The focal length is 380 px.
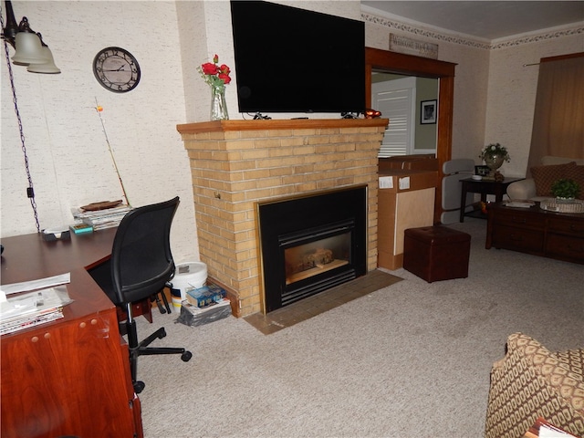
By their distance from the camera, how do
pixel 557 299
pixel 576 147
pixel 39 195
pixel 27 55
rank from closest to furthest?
pixel 27 55 < pixel 39 195 < pixel 557 299 < pixel 576 147

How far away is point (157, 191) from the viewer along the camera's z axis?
3002mm

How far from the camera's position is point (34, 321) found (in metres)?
1.28

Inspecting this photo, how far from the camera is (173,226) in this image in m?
3.13

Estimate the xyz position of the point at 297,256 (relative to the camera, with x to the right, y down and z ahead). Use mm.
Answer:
(42, 318, 3150)

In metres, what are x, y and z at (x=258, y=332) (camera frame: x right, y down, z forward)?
(-0.23, 0.80, 2.63)

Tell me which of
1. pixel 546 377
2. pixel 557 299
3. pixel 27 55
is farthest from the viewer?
pixel 557 299

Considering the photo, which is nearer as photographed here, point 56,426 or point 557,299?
point 56,426

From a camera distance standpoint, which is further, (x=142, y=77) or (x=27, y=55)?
(x=142, y=77)

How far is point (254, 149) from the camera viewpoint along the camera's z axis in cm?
270

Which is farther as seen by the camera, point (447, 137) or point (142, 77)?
point (447, 137)

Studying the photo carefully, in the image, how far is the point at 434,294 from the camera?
3.16m

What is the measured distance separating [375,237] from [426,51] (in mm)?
2589

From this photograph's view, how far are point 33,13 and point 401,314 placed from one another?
3.20 metres

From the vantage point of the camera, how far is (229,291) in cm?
293

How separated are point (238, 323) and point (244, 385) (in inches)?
28.0

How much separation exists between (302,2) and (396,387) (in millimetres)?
2866

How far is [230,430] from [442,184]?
4.46m

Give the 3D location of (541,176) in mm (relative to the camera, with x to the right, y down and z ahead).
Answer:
(3129, -532, 4707)

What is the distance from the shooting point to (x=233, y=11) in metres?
2.60

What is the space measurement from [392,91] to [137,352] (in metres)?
5.89

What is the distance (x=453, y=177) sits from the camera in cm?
530

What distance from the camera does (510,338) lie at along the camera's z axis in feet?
4.08
